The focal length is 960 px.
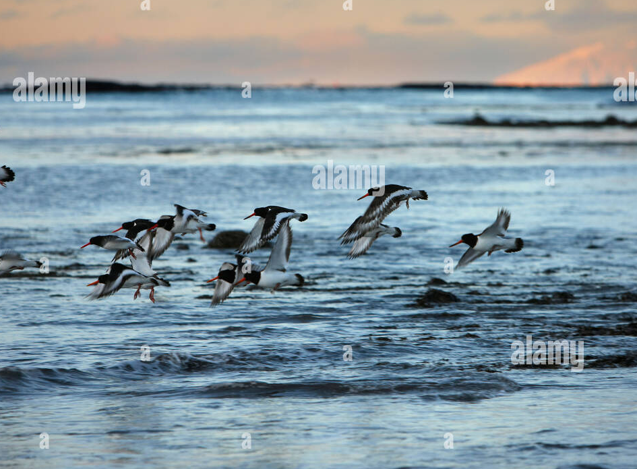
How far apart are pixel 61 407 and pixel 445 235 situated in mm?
12511

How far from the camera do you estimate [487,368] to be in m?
10.6

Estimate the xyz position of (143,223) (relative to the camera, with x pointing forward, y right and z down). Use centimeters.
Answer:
(1361, -246, -16)

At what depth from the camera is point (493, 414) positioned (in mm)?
9038

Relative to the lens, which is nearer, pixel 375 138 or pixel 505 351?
pixel 505 351

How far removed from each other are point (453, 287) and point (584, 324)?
3085 millimetres

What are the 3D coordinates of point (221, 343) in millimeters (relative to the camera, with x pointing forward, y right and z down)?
(11768, -1179, 1319)

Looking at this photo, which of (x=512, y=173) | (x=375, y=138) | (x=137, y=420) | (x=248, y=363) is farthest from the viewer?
(x=375, y=138)

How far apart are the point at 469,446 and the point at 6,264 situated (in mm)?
7378

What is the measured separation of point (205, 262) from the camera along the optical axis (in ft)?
58.3

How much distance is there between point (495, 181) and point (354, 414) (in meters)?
24.0

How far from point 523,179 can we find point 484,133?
29.5 meters

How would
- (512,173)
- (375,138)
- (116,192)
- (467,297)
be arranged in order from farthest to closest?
(375,138)
(512,173)
(116,192)
(467,297)

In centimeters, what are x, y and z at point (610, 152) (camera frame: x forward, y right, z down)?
(4501, 1382, -386)

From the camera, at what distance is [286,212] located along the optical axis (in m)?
13.3

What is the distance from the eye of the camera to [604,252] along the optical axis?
18.4 meters

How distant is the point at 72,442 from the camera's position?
839cm

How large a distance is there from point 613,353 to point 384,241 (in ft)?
30.1

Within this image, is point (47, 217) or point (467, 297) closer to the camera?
point (467, 297)

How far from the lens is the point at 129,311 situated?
539 inches

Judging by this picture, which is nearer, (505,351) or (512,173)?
(505,351)

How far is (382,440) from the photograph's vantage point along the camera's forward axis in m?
8.42

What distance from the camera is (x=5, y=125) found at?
65715mm
